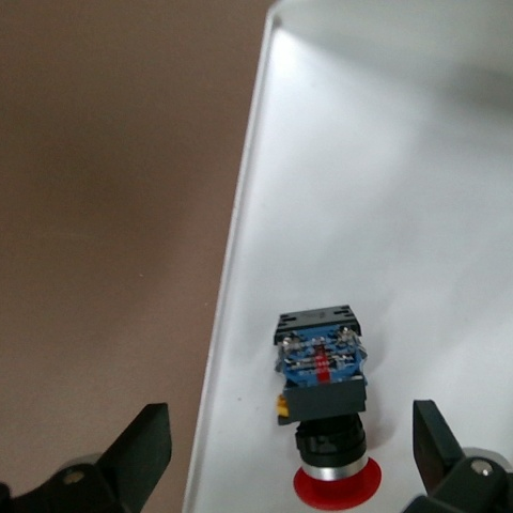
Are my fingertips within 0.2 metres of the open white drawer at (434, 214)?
Yes.
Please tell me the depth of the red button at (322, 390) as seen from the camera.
0.179 metres.
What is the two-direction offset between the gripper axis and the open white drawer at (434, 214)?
0.074 metres to the right, 0.076 metres up.
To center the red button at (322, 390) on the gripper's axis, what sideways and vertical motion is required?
0.012 metres to the right, 0.001 metres up.
